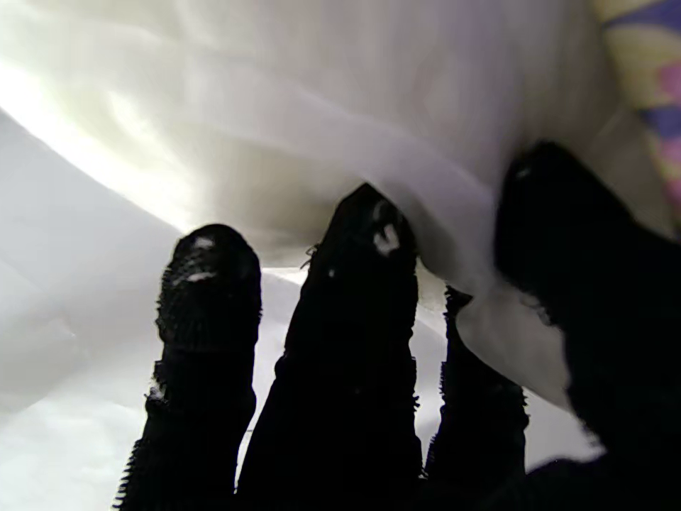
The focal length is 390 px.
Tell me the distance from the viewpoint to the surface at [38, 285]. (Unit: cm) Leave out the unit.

50.7

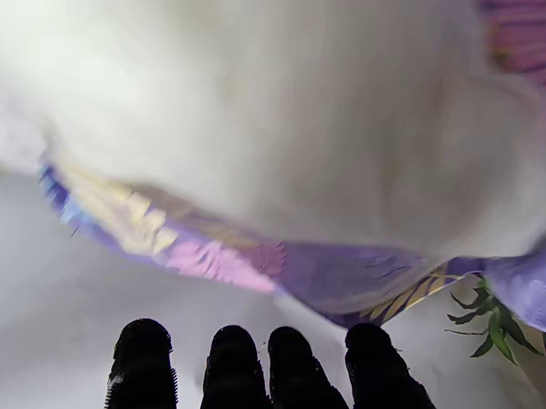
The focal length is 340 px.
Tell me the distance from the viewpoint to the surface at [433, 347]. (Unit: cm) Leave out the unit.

79.2

